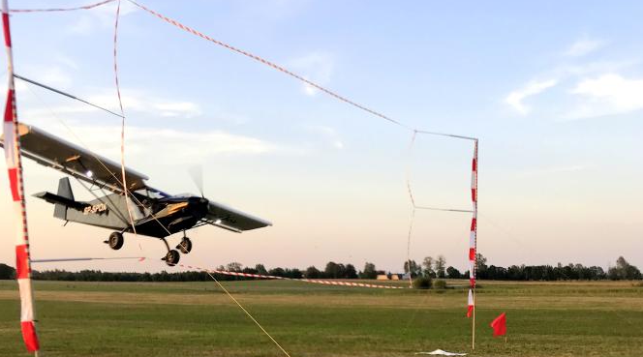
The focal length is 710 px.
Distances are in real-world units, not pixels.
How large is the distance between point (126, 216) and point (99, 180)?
1469 millimetres

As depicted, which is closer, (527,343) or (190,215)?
(190,215)

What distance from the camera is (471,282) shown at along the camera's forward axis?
2523 centimetres

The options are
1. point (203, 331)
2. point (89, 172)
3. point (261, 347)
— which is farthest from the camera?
point (203, 331)

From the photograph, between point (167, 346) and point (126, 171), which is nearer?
point (126, 171)

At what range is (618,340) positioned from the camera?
1586 inches

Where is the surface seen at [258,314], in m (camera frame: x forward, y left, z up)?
(64.50, 5.76, -12.40)

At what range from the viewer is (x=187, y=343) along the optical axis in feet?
123

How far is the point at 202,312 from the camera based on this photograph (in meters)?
66.4

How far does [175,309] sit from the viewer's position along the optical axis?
71.8 meters

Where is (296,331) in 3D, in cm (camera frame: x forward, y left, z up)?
(4542, 158, -978)

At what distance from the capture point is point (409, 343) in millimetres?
36873

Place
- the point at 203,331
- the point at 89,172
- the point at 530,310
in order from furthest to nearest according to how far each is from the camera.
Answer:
1. the point at 530,310
2. the point at 203,331
3. the point at 89,172

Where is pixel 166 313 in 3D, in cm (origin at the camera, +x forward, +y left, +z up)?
(6498, 1424, -1242)

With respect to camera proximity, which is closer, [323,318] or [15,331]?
[15,331]

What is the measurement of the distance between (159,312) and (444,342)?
120 feet

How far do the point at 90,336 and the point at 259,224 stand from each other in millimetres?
28740

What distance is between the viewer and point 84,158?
50.5 ft

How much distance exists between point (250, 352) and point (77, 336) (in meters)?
15.6

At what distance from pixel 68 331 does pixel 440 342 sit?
81.0 feet

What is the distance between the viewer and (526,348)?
34.4 meters

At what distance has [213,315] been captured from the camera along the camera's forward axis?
6224 cm

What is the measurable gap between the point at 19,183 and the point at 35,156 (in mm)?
6449
